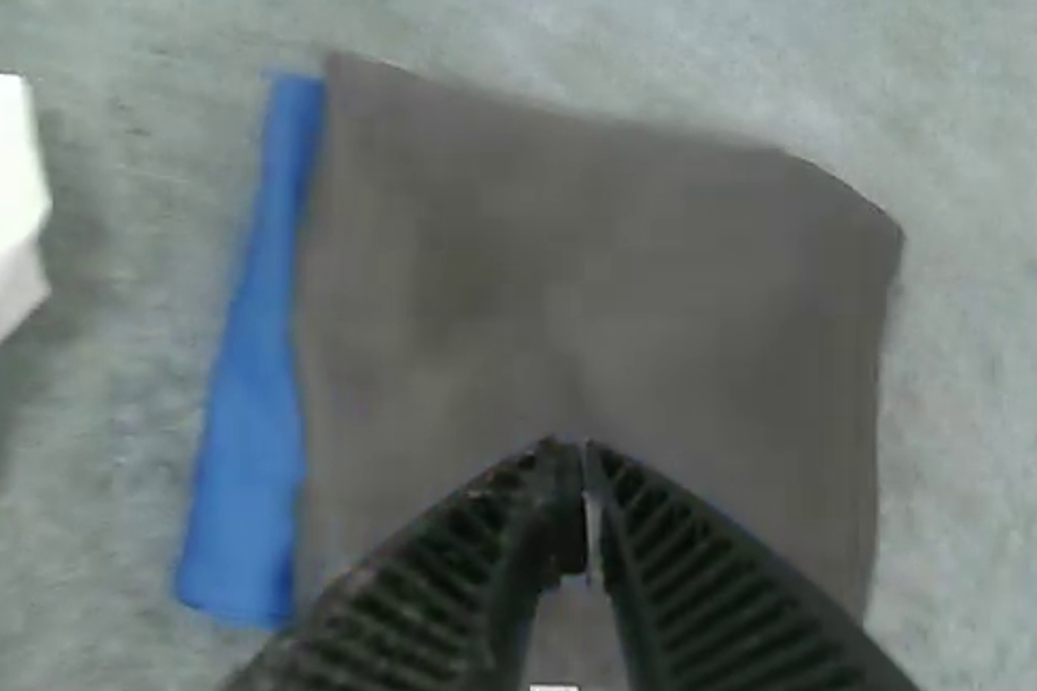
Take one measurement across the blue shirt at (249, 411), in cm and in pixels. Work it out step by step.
Actual span ≈ 13.7 cm
Opposite edges: (230, 622), (280, 76)
Span in pixels = √((280 - 230)² + (622 - 76)²) = 548 px
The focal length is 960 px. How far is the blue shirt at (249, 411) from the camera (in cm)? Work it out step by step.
Depth = focal length × actual span / span in pixels = 960 × 13.7 / 548 = 24.0 cm
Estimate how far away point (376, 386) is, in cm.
25.0
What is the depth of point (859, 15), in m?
0.341
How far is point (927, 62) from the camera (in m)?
0.351
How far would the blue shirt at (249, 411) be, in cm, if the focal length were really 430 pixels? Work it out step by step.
Depth = focal length × actual span / span in pixels = 430 × 13.7 / 548 = 10.8 cm
